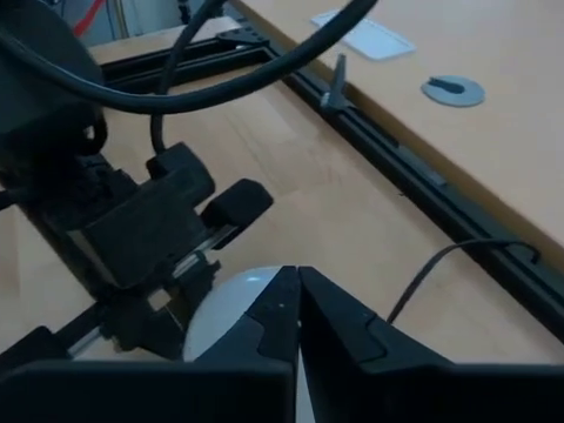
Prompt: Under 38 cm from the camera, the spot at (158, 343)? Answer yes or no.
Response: yes

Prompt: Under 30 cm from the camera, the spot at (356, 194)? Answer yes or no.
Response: no

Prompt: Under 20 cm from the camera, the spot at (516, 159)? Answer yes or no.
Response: no

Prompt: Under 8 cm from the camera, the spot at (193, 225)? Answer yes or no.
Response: no

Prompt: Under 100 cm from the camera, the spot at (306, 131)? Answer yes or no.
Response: yes

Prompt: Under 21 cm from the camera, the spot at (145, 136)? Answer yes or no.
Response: no

